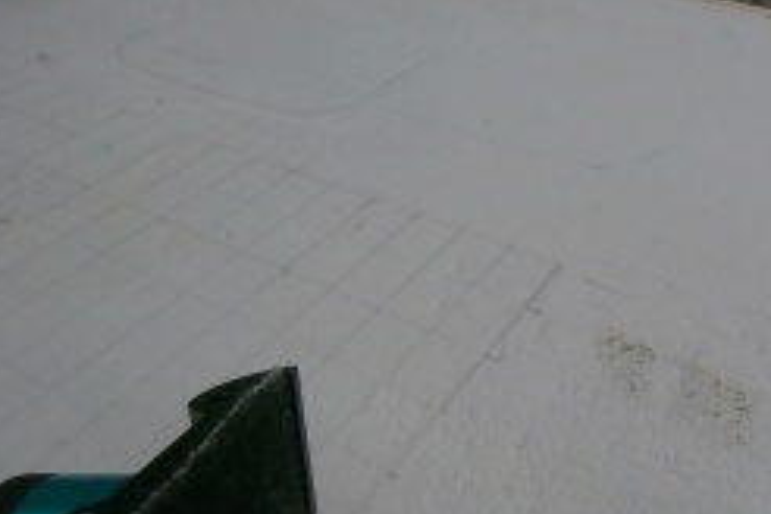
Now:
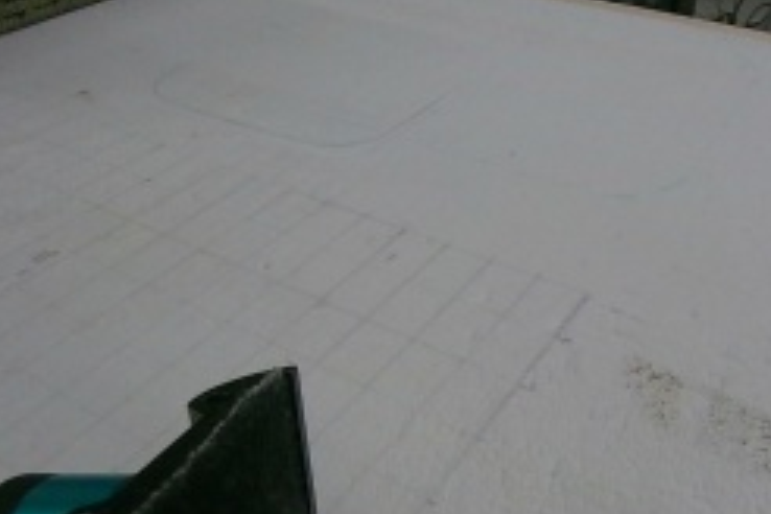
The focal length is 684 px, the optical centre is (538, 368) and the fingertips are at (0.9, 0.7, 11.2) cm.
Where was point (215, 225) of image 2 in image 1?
[177, 193]
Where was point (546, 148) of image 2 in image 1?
[522, 118]
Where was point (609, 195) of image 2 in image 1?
[585, 166]
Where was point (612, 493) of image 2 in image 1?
[580, 466]
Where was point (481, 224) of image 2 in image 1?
[453, 193]
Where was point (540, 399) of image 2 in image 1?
[509, 370]
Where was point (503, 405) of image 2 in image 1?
[469, 377]
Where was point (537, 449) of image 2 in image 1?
[503, 421]
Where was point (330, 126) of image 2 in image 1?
[300, 94]
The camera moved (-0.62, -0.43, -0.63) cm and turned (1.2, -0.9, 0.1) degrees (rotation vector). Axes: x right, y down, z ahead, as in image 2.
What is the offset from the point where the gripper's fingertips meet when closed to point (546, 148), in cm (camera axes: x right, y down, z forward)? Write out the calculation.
In image 1: (522, 118)
Lens distortion: small
Corrected for the turn = (522, 118) rotated by (-1.2, 0.9, -0.1) degrees = (532, 134)
Parallax in x = 532 - 546 = -14 px
Pixels from centre = 532 - 538 = -6 px
Depth = (focal length · move right - pixels from centre · move ahead) / parallax = (684 · (-0.62) - (-6) · (-0.63)) / (-14) = (-424.08 - 3.78) / (-14) = -427.86 / (-14) = 30.6 cm
Right of the camera = (x - centre x) · depth / focal length = (546 - 538) · 30.6 / 684 = 0.4 cm
Down from the camera = (y - centre y) · depth / focal length = (148 - 368) · 30.6 / 684 = -9.8 cm
From the fingertips = (right, down, depth) - fingertips = (0.4, -9.8, 30.6) - (0.9, 0.7, 11.2) = (-0.5, -10.5, 19.4) cm
If I closed now, would that point be between the fingertips? no
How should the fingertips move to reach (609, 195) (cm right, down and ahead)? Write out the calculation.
In image 1: (585, 166)
Lens distortion: small
Corrected for the turn = (585, 166) rotated by (-1.2, 0.9, -0.1) degrees = (595, 181)
Parallax in x = 595 - 609 = -14 px
Pixels from centre = 595 - 538 = 57 px
Depth = (focal length · move right - pixels from centre · move ahead) / parallax = (684 · (-0.62) - 57 · (-0.63)) / (-14) = (-424.08 - (-35.91)) / (-14) = -388.17 / (-14) = 27.7 cm
Right of the camera = (x - centre x) · depth / focal length = (609 - 538) · 27.7 / 684 = 2.9 cm
Down from the camera = (y - centre y) · depth / focal length = (195 - 368) · 27.7 / 684 = -7.0 cm
From the fingertips = (right, down, depth) - fingertips = (2.9, -7.0, 27.7) - (0.9, 0.7, 11.2) = (2.0, -7.7, 16.5) cm
If I closed now, would that point be between the fingertips? no
